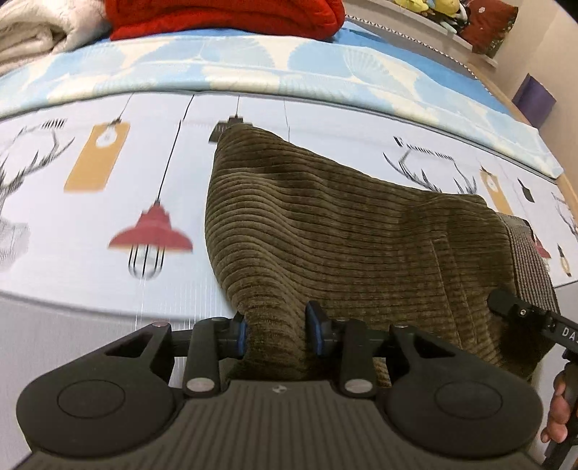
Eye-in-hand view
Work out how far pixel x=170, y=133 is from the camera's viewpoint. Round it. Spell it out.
Eleven inches.
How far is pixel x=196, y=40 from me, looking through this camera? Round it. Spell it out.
Seventeen inches.
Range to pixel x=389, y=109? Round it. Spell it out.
Sixteen inches.
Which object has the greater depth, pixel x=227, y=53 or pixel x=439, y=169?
Pixel x=227, y=53.
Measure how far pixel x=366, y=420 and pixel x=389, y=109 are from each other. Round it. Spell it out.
Nineteen inches.
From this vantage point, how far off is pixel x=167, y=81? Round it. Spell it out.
Thirteen inches.
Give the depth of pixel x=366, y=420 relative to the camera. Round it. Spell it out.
Two inches.
